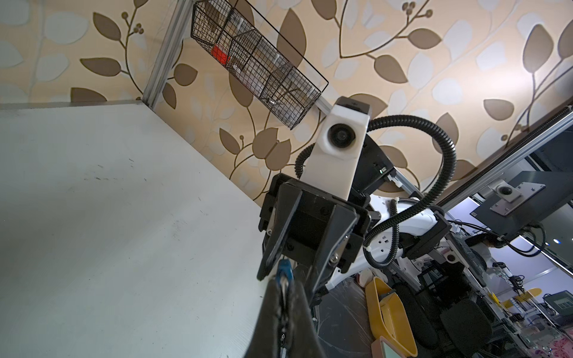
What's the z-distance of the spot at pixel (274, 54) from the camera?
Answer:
Roughly 60.9 centimeters
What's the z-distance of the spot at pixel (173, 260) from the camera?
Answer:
Roughly 43.3 centimeters
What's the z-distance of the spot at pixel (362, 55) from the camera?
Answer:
Roughly 59.2 centimeters
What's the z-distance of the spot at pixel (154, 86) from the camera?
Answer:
Roughly 73.3 centimeters
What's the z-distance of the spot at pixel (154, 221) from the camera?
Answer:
Roughly 46.3 centimeters
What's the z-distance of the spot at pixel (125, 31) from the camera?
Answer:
Roughly 55.0 centimeters
